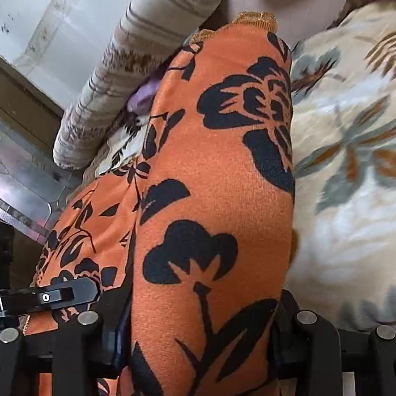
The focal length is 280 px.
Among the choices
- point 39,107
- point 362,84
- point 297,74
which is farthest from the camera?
point 39,107

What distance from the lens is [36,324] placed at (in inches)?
6.59

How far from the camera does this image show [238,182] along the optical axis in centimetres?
8.7

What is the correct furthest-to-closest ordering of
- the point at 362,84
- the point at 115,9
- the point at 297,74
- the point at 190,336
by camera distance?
the point at 115,9, the point at 297,74, the point at 362,84, the point at 190,336

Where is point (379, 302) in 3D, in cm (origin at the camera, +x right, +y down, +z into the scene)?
(13.7, 7.9, 16.3)

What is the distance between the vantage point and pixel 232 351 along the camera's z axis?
0.235ft

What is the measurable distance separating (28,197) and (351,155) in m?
1.156

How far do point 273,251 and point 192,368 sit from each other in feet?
0.141

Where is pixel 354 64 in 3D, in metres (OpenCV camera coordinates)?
(0.229, -0.193, 0.319)

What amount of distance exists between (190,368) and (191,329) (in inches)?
0.49

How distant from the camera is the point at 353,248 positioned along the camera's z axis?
0.678ft

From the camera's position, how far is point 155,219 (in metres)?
0.090

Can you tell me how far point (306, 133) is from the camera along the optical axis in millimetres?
316

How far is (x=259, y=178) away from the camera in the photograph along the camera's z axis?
0.088 meters

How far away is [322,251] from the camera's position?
0.226 meters

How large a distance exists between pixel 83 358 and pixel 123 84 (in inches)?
23.89

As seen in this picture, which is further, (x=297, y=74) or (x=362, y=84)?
(x=297, y=74)

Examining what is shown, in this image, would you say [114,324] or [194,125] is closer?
[114,324]

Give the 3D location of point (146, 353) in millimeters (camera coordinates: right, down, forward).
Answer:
(-15, 45, 70)

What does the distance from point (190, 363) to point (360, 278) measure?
7.00 inches

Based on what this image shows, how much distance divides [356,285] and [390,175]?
0.110 metres

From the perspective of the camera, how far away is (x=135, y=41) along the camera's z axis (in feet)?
1.511

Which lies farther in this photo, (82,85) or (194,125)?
(82,85)
